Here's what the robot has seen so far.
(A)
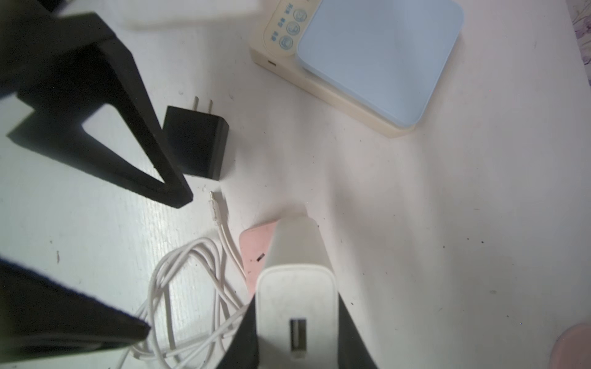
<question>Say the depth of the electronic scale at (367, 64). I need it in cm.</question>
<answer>about 18.3cm</answer>
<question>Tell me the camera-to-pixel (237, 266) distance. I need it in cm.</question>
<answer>about 18.9cm</answer>
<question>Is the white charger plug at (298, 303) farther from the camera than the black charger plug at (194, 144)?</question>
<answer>nope</answer>
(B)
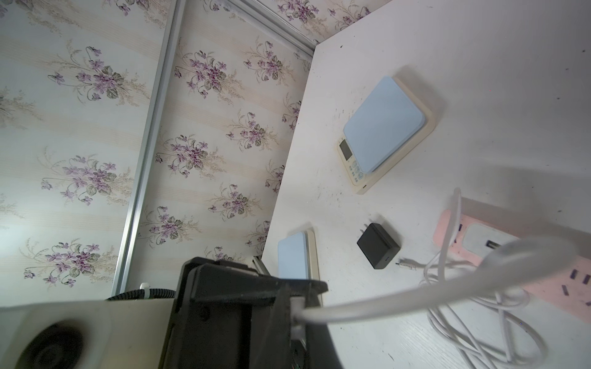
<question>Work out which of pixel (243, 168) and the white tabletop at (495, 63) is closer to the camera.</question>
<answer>the white tabletop at (495, 63)</answer>
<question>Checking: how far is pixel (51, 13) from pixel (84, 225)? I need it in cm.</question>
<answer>about 44.0cm</answer>
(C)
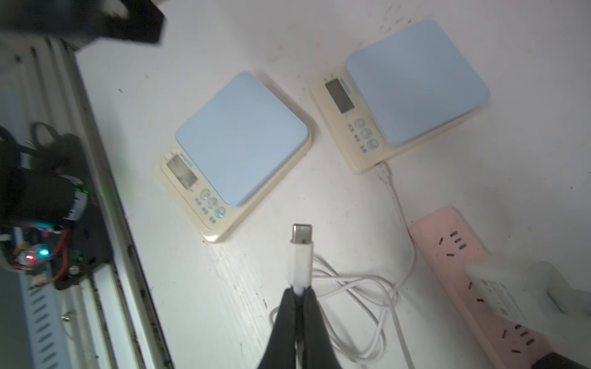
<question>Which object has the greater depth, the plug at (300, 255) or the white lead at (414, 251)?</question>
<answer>the white lead</answer>
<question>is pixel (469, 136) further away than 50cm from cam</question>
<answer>nope</answer>
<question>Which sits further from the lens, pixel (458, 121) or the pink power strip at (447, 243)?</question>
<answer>pixel (458, 121)</answer>
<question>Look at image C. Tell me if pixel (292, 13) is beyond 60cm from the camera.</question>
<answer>nope</answer>
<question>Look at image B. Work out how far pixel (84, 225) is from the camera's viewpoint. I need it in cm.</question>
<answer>about 52.6cm</answer>
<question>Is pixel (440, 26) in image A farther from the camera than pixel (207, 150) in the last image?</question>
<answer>nope</answer>
